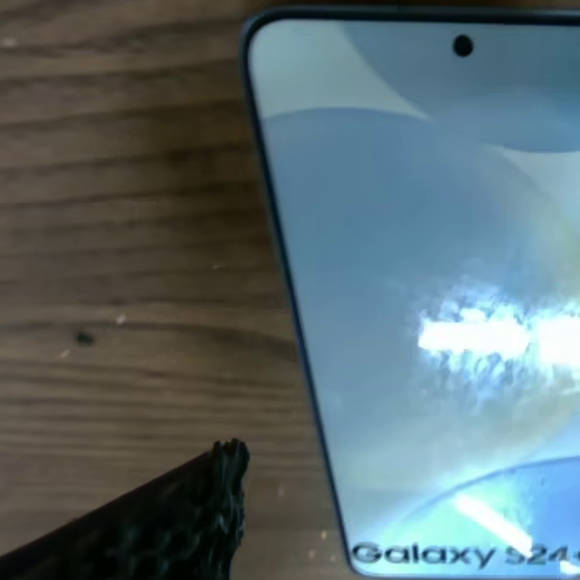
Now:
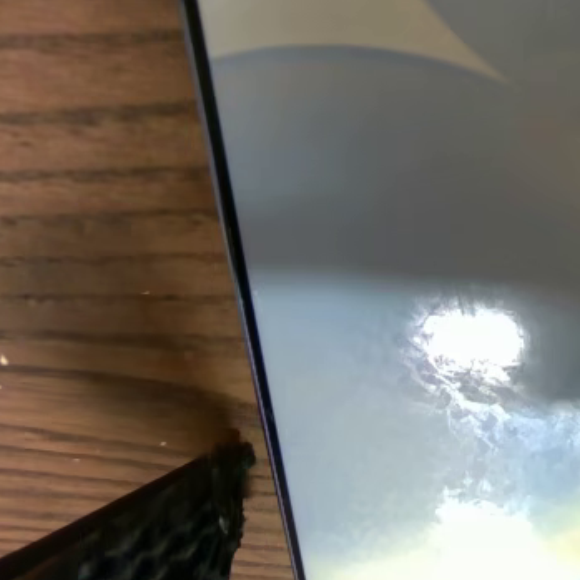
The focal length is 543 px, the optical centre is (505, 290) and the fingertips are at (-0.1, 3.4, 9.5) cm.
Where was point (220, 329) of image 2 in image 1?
[271, 290]
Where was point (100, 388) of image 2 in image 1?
[187, 336]
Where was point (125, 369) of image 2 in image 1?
[205, 321]
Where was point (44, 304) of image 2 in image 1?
[150, 279]
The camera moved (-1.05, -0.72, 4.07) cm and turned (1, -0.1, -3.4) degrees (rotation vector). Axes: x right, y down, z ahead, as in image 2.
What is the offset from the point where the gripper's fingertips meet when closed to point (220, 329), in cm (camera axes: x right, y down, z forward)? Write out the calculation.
Same point in image 1: (271, 290)
Lens distortion: small
Corrected for the turn = (271, 290) rotated by (-1, 0.1, 3.4) degrees = (272, 286)
Parallax in x = 272 - 220 = 52 px
Pixels from centre = 272 - 505 = -233 px
Depth = (focal length * move right - pixels from centre * move ahead) / parallax = (543 * (-1.05) - (-233) * 4.07) / 52 = (-570.15 - (-948.31)) / 52 = 378.16 / 52 = 7.3 cm
Right of the camera = (x - centre x) * depth / focal length = (220 - 505) * 7.3 / 543 = -3.8 cm
Down from the camera = (y - centre y) * depth / focal length = (329 - 290) * 7.3 / 543 = 0.5 cm
Offset = (right, down, depth) - fingertips = (-3.8, 0.5, 7.3) - (-0.1, 3.4, 9.5) = (-3.7, -2.9, -2.2) cm
Is that point where the fingertips would close? no
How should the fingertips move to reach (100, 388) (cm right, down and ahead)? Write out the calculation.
Same point in image 1: (187, 336)
Lens distortion: small
Corrected for the turn = (187, 336) rotated by (-1, 0.1, 3.4) degrees = (185, 327)
Parallax in x = 185 - 100 = 85 px
Pixels from centre = 185 - 505 = -320 px
Depth = (focal length * move right - pixels from centre * move ahead) / parallax = (543 * (-1.05) - (-320) * 4.07) / 85 = (-570.15 - (-1302.4)) / 85 = 732.25 / 85 = 8.6 cm
Right of the camera = (x - centre x) * depth / focal length = (100 - 505) * 8.6 / 543 = -6.4 cm
Down from the camera = (y - centre y) * depth / focal length = (388 - 290) * 8.6 / 543 = 1.6 cm
Offset = (right, down, depth) - fingertips = (-6.4, 1.6, 8.6) - (-0.1, 3.4, 9.5) = (-6.3, -1.8, -0.9) cm
Is that point where the fingertips would close? no
